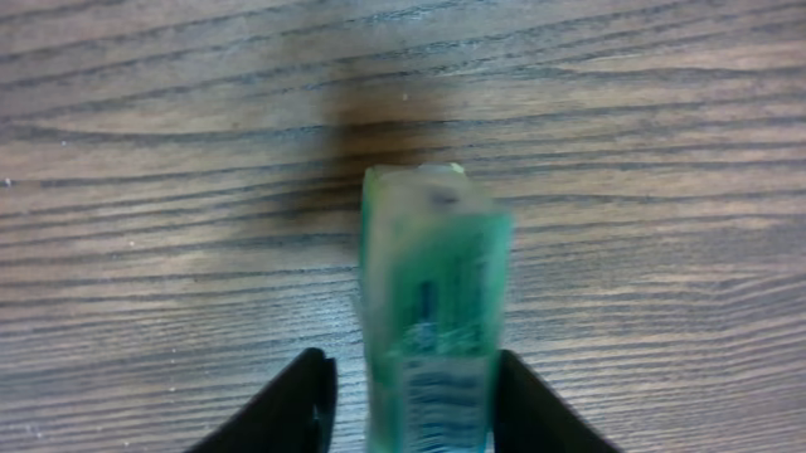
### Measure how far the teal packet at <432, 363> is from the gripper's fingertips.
2.0 centimeters

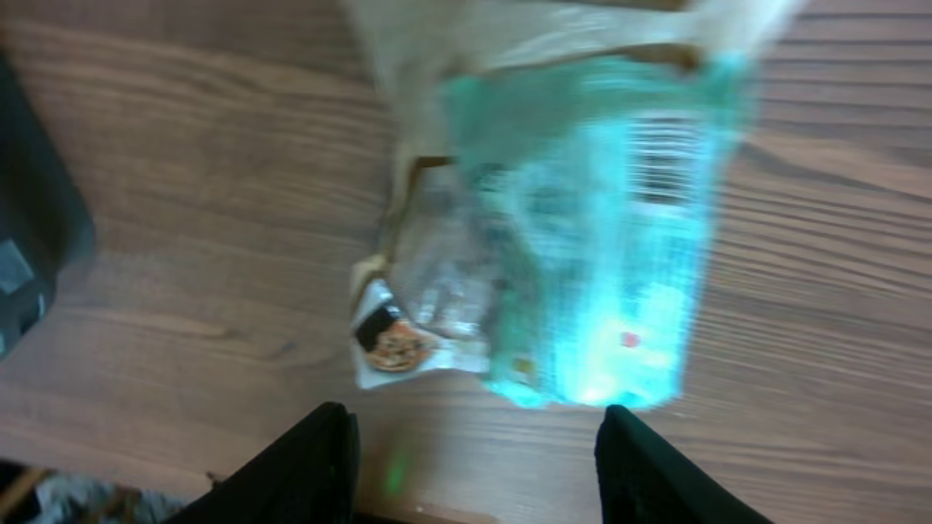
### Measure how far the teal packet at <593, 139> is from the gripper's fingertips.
7.8 centimeters

